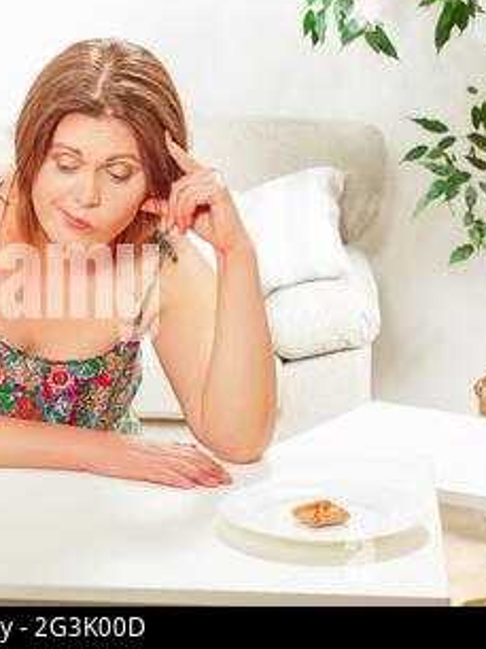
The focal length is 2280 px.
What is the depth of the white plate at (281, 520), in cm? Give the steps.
Opposite edges: (221, 511), (425, 511)
Physical size ≈ 21.6 cm
Size in pixels = 425 − 221 = 204 px
Depth = focal length × physical size / size in pixels = 2280 × 21.6 / 204 = 241.4 cm
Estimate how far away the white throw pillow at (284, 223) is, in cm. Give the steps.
Opposite edges: (286, 174), (313, 281)
Physical size ≈ 22.3 cm
Size in pixels = √((313 − 286)² + (281 − 174)²) = 110 px
Depth = focal length × physical size / size in pixels = 2280 × 22.3 / 110 = 462.2 cm
